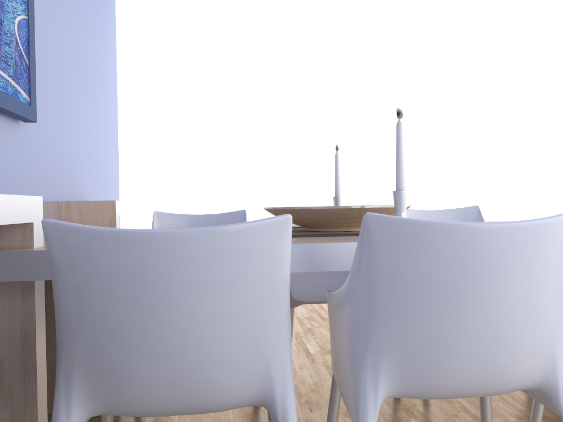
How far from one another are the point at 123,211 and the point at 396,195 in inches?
49.9

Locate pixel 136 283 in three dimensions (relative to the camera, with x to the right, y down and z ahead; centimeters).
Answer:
(-25, 12, 82)

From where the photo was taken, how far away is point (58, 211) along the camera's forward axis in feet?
6.32

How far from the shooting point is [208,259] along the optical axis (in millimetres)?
830

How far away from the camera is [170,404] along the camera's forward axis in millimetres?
895

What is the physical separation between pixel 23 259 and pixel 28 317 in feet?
0.50

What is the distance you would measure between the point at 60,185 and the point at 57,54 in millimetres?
708

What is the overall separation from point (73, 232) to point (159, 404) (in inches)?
13.7

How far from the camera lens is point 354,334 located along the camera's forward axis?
0.98 meters

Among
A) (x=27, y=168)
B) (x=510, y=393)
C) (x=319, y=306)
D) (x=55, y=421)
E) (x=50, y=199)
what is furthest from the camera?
(x=319, y=306)

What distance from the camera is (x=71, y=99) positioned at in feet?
9.38

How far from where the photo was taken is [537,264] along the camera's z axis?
91cm

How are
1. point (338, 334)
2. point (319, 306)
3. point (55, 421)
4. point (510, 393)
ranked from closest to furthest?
point (55, 421) < point (338, 334) < point (510, 393) < point (319, 306)

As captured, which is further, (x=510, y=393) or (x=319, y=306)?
(x=319, y=306)

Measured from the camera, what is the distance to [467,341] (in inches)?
35.9

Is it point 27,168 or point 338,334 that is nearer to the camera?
point 338,334

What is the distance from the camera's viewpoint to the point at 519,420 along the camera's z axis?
5.89 feet

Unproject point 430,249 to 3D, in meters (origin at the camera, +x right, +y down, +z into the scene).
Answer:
(0.27, 0.07, 0.88)

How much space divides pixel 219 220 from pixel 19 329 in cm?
131

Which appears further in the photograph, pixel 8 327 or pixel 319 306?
pixel 319 306

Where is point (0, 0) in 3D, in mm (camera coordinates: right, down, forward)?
(-1059, -793, 1840)

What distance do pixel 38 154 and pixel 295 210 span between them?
5.00 feet

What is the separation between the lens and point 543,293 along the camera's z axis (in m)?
0.93
